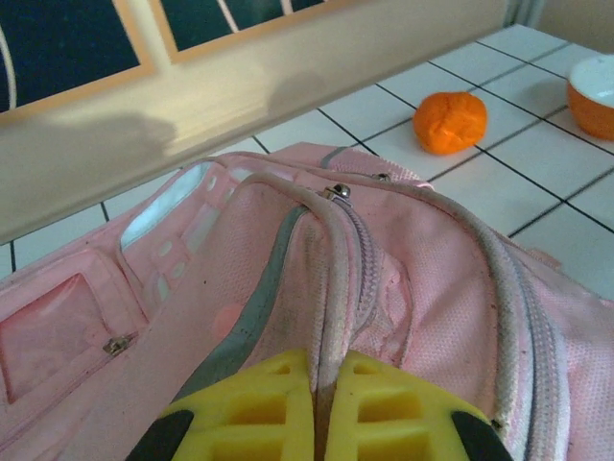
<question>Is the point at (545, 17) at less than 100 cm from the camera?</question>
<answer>Yes.</answer>
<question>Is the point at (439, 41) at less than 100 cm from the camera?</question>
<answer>Yes.</answer>
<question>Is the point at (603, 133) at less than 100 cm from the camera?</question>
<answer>Yes.</answer>
